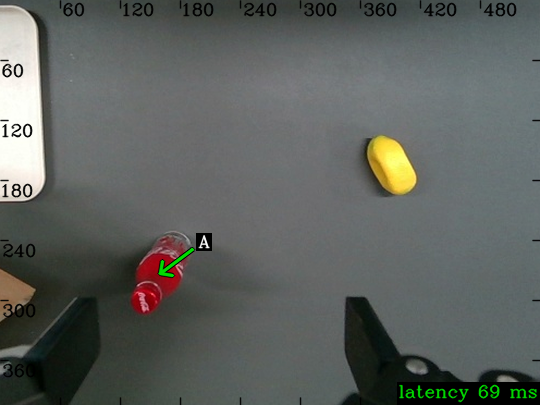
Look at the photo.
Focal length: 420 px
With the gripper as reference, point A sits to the left.
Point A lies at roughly 46.5cm from the camera.
